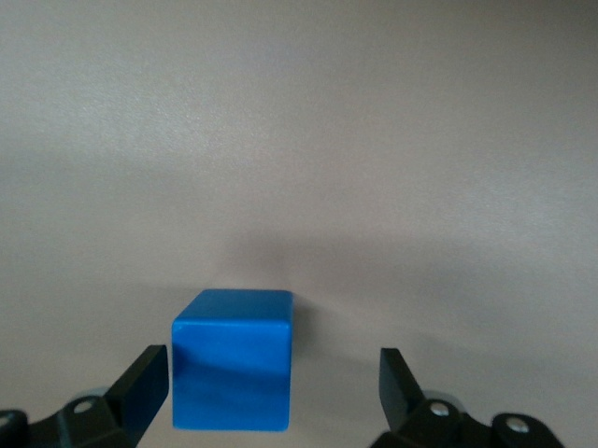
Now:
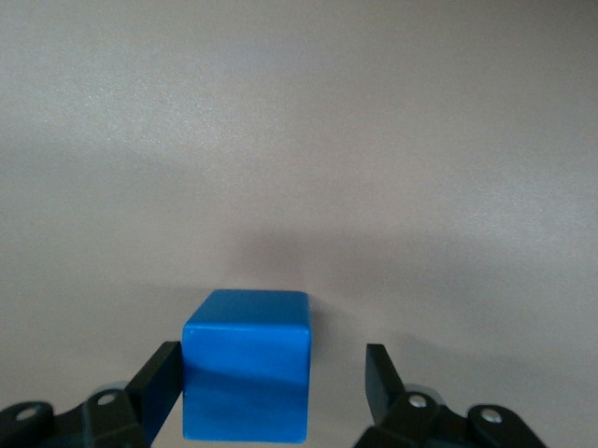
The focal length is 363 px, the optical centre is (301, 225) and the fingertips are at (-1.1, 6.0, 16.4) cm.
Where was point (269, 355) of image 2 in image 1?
[253, 348]
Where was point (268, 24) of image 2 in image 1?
[252, 39]
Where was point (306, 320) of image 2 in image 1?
[288, 316]
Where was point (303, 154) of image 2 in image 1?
[286, 160]
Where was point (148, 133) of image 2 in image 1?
[140, 142]
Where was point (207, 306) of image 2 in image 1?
[196, 304]
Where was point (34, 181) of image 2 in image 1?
[31, 188]
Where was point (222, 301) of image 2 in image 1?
[211, 299]
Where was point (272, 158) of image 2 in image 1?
[257, 164]
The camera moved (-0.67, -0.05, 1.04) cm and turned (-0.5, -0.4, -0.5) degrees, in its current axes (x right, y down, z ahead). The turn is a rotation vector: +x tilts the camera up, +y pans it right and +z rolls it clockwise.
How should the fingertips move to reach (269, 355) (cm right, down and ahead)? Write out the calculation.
Match in image 1: (253, 348)
Lens distortion: small
Without the rotation = (253, 348) rotated by (0.5, 0.4, 0.5) degrees = (255, 344)
Parallax in x = 255 − 269 = -14 px
Pixels from centre = 255 − 301 = -46 px
Depth = (focal length × move right − pixels from centre × move ahead) / parallax = (363 × (-0.67) − (-46) × 1.04) / (-14) = (-243.21 − (-47.84)) / (-14) = -195.37 / (-14) = 14.0 cm
Right of the camera = (x − centre x) × depth / focal length = (269 − 301) × 14.0 / 363 = -1.2 cm
Down from the camera = (y − centre y) × depth / focal length = (355 − 225) × 14.0 / 363 = 5.0 cm
Offset = (right, down, depth) − fingertips = (-1.2, 5.0, 14.0) − (-1.1, 6.0, 16.4) = (-0.1, -1.0, -2.4) cm
Between the fingers? maybe
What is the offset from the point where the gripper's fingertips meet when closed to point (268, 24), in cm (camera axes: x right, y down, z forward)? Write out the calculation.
Match in image 1: (252, 39)
Lens distortion: small
Without the rotation = (252, 39) rotated by (0.5, 0.4, 0.5) degrees = (256, 35)
Parallax in x = 256 − 268 = -12 px
Pixels from centre = 256 − 301 = -45 px
Depth = (focal length × move right − pixels from centre × move ahead) / parallax = (363 × (-0.67) − (-45) × 1.04) / (-12) = (-243.21 − (-46.8)) / (-12) = -196.41 / (-12) = 16.4 cm
Right of the camera = (x − centre x) × depth / focal length = (268 − 301) × 16.4 / 363 = -1.5 cm
Down from the camera = (y − centre y) × depth / focal length = (24 − 225) × 16.4 / 363 = -9.1 cm
Offset = (right, down, depth) − fingertips = (-1.5, -9.1, 16.4) − (-1.1, 6.0, 16.4) = (-0.4, -15.1, 0.0) cm
Between the fingers? no
